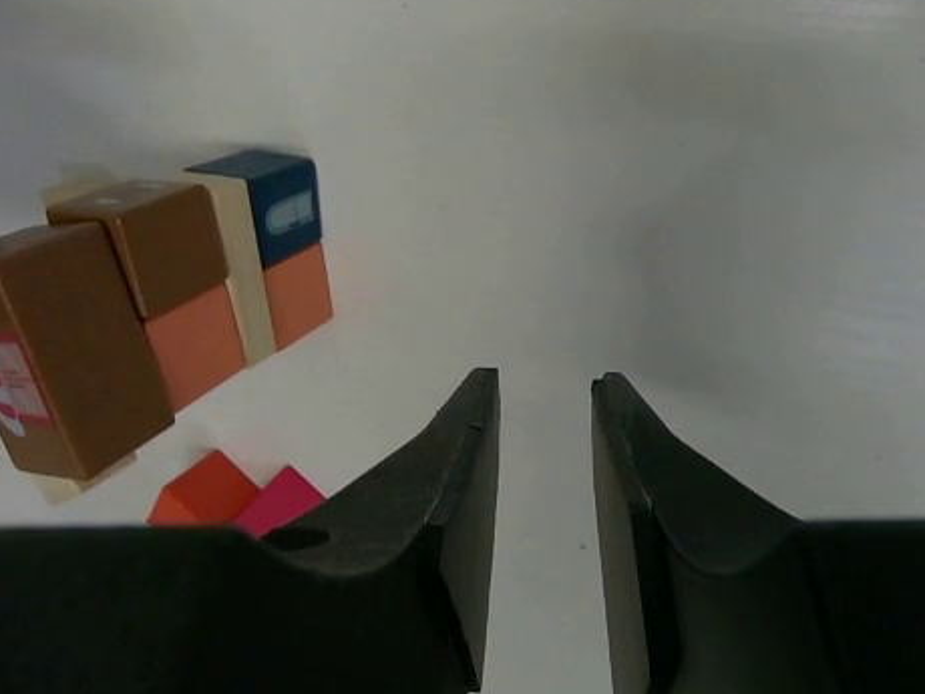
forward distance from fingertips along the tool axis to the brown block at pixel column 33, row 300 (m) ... 0.035
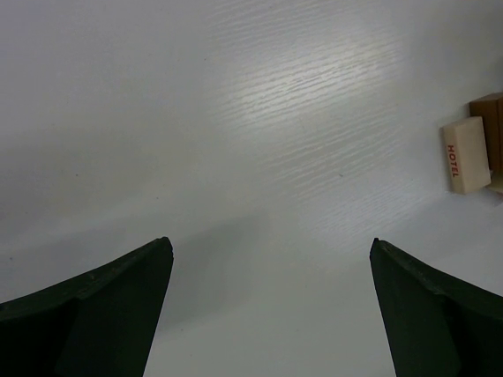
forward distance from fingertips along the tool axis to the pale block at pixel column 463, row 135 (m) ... 0.139
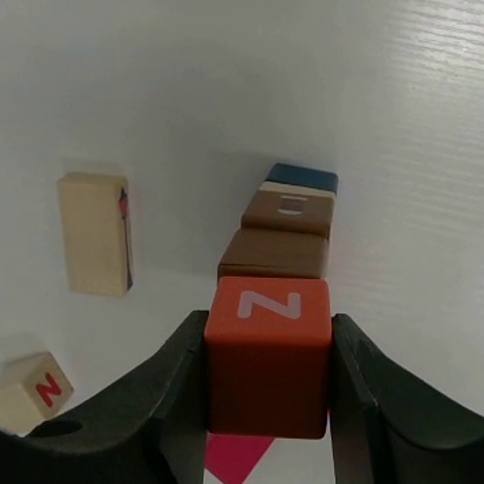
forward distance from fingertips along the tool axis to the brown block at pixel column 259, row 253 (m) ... 0.020
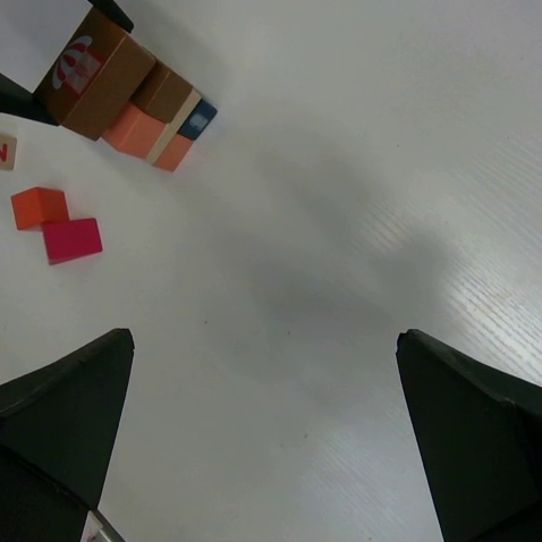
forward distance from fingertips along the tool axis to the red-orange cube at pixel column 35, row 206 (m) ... 0.195
